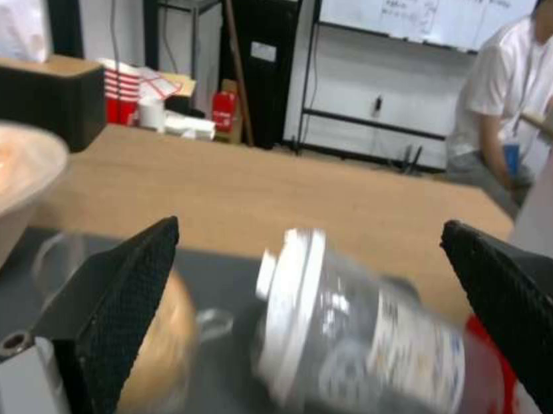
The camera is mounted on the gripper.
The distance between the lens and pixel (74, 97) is forty-one centimetres.
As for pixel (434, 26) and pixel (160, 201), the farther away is pixel (434, 26).
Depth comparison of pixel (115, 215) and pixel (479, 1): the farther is pixel (479, 1).
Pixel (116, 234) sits thirty-three centimetres from the camera.
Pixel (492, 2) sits two hundred ten centimetres from the camera.
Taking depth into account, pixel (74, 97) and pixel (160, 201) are sixteen centimetres apart.
